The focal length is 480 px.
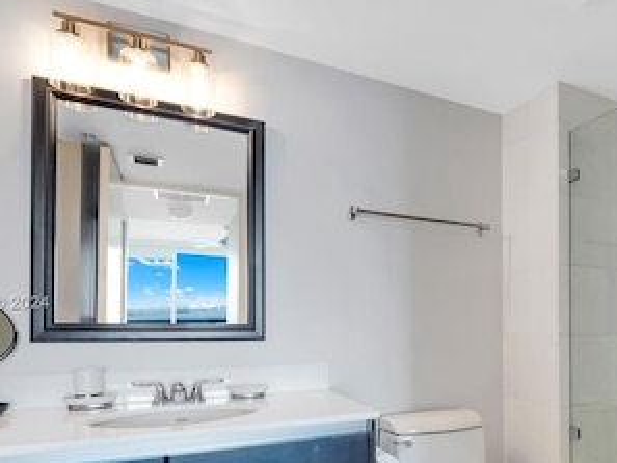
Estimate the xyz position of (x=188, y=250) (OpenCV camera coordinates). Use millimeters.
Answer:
(-378, 86, 1882)

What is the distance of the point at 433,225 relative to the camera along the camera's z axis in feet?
6.90

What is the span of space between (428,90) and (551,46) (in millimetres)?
577

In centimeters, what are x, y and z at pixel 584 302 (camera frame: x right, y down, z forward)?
(122, 30, 187)

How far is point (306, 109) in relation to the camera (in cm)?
207

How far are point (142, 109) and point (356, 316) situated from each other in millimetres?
1029

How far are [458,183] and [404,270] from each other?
503mm

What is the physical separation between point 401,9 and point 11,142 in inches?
50.5

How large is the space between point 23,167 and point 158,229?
0.39 metres

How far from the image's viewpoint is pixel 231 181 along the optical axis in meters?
1.95

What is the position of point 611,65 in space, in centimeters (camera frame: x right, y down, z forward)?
(124, -69, 180)

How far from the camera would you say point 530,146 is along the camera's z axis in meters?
2.10

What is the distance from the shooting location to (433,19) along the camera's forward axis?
1724 millimetres

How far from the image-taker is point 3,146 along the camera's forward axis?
6.03ft

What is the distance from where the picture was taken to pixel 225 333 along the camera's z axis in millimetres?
1841

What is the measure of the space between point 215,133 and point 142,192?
1.05ft

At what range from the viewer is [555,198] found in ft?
6.25

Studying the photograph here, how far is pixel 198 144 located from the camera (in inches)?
76.9
